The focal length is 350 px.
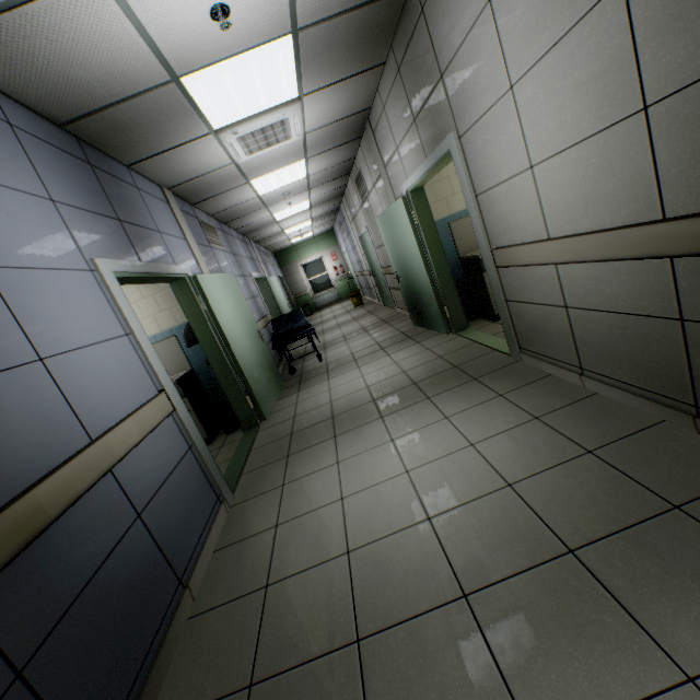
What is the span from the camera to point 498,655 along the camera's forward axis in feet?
4.17

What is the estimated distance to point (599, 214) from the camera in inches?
75.6

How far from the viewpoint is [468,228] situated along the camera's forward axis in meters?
5.14

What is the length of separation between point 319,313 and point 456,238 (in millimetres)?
11117

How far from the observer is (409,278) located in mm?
5672

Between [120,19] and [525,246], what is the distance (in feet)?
9.71

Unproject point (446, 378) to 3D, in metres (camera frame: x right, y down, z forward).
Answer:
(1.03, 0.31, 3.74)

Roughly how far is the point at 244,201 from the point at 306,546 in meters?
6.23

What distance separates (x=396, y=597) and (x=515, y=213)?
8.56 ft

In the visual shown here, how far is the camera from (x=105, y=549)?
5.52 ft

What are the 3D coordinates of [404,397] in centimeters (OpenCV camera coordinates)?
(57, 50, 371)

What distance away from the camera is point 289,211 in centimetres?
898

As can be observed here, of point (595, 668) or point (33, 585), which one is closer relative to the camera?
point (595, 668)

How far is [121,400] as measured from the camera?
2.21 meters

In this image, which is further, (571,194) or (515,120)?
(515,120)

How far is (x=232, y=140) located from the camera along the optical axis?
3.95m

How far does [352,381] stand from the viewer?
4.89m

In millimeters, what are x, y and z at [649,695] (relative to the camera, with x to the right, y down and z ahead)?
(887, 1023, 1038)

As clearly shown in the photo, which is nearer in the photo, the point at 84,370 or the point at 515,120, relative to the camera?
the point at 84,370

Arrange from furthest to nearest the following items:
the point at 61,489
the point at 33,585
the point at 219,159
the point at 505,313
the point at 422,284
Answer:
the point at 422,284 > the point at 219,159 > the point at 505,313 > the point at 61,489 > the point at 33,585

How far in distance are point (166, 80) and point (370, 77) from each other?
2248mm

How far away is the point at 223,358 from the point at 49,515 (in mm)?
2991

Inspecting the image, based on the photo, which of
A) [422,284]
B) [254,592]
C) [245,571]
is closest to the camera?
[254,592]
